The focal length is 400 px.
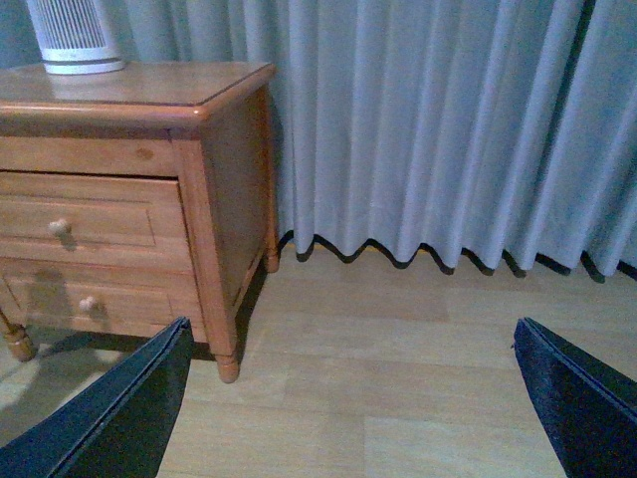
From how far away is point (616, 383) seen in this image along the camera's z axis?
7.5 centimetres

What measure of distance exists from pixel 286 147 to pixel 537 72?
546mm

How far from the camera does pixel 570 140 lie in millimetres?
867

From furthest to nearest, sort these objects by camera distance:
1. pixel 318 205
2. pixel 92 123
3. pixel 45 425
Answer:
pixel 318 205, pixel 92 123, pixel 45 425

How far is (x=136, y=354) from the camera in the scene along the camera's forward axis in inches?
3.31

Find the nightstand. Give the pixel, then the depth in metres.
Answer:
[214,111], 0.472 metres

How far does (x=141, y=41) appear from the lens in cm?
83.6

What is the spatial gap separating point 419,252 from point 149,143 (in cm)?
81.3

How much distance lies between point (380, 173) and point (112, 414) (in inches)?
36.62

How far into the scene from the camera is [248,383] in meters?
0.741

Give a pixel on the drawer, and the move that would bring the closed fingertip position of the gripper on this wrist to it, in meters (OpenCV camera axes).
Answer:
(101, 222), offset (-0.315, -0.052, 0.454)

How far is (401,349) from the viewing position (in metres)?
0.815

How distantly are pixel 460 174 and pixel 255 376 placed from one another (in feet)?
2.063

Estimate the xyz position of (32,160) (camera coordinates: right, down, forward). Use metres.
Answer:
(-0.376, -0.109, 0.514)

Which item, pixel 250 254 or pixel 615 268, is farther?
pixel 615 268

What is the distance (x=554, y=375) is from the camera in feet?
0.281

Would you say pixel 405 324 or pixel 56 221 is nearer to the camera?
pixel 56 221

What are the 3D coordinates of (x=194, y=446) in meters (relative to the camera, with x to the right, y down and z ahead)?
(-0.201, 0.328, 0.635)

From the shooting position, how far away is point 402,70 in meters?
0.827
